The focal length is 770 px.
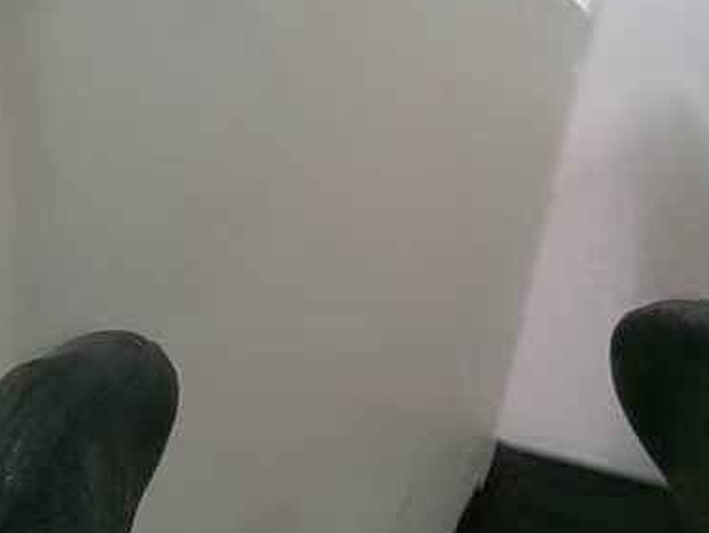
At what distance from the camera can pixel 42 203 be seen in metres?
0.092

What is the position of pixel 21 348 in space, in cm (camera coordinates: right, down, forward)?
(-4.1, 1.0, 9.3)

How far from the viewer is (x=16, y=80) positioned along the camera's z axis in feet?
0.283

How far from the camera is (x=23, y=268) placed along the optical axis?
9.2 centimetres

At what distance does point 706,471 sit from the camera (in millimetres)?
83

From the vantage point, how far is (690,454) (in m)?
0.086

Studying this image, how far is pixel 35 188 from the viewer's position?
0.091m

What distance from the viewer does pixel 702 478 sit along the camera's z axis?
8.4cm

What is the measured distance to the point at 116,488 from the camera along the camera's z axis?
0.260 ft

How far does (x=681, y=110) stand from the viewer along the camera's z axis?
0.416 m
